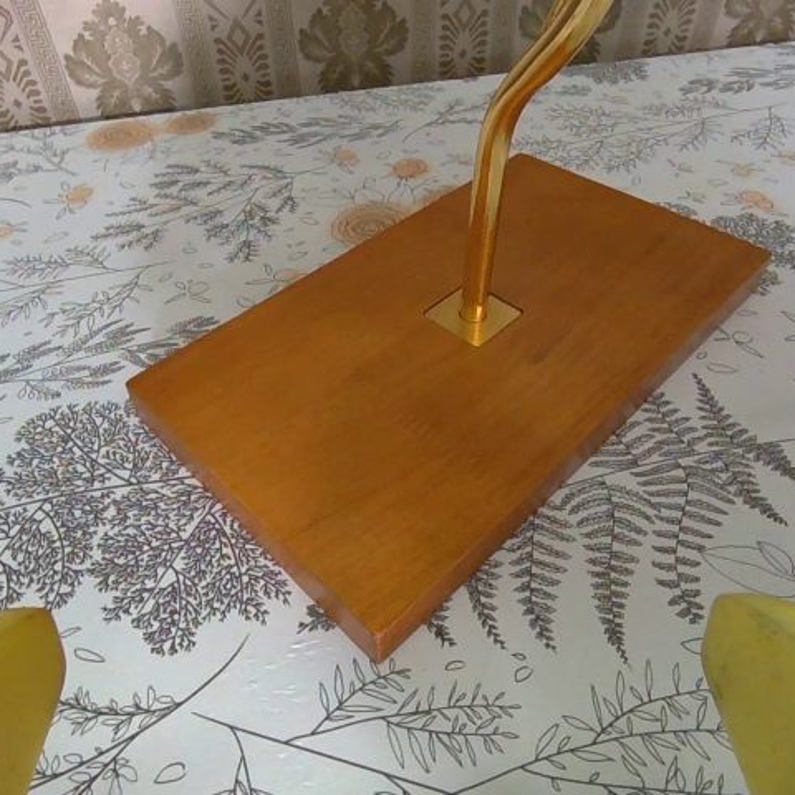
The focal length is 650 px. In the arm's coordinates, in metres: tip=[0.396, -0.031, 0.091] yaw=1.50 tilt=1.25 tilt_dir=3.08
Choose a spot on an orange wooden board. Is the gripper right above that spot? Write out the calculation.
Orange wooden board: at (383, 448)
Spot straight below the gripper: (395, 782)
Gap right in the image ≈ 0.000 m
Gap up in the image ≈ 0.083 m
Image right, in the arm's axes = (cos(yaw), sin(yaw)) = (cos(1.50), sin(1.50)) = (0.071, 0.997)
Image up, in the arm's axes = (-sin(yaw), cos(yaw)) = (-0.997, 0.071)
Move = gap right × image right + gap up × image up = 0.000 × (0.071, 0.997) + 0.083 × (-0.997, 0.071) = (-0.083, 0.006) m
New position = tip + move = (0.396, -0.031) + (-0.083, 0.006) = (0.313, -0.025) m
Distance to move = √((-0.083)² + 0.006²) = 0.083 m
Lined up (within 0.02 m)? 0.083 ≥ 0.02, so no
